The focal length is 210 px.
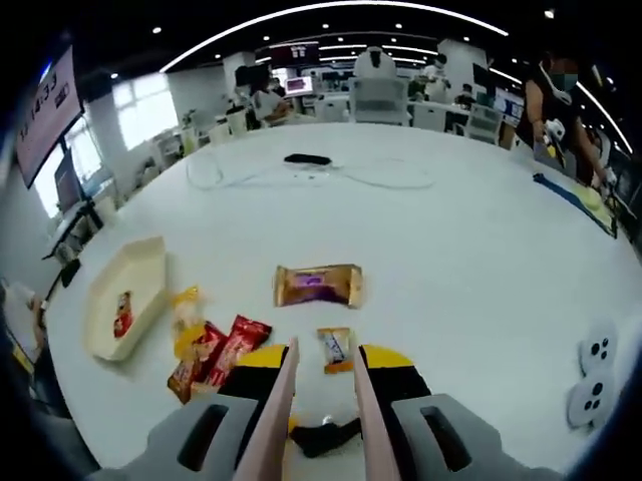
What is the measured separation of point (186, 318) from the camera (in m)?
0.165

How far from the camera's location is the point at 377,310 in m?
0.183

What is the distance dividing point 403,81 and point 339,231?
1570mm

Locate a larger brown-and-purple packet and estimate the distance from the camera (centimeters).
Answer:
(318, 286), 18.9 centimeters

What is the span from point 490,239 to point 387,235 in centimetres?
15.6

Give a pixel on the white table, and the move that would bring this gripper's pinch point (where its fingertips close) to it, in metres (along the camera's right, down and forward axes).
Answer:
[471, 251], offset (0.175, -0.052, 0.093)

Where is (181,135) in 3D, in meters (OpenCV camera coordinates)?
(-2.611, -2.062, 2.822)

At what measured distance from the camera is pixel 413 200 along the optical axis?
0.308 m

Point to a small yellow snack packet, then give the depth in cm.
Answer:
(334, 347), 16.0 cm

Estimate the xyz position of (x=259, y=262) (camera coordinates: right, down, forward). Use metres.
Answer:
(-0.075, 0.016, 0.239)

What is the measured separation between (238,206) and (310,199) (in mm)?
126

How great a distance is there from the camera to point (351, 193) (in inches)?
13.14

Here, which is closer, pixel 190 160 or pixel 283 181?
pixel 283 181

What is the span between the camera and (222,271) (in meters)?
0.233

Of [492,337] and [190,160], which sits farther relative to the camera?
[190,160]

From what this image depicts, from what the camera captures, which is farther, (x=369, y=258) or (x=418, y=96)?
(x=418, y=96)

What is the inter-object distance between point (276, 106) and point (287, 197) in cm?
173.0

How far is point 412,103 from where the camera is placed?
6.008 feet

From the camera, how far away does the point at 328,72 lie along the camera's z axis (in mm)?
4046

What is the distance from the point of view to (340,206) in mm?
307
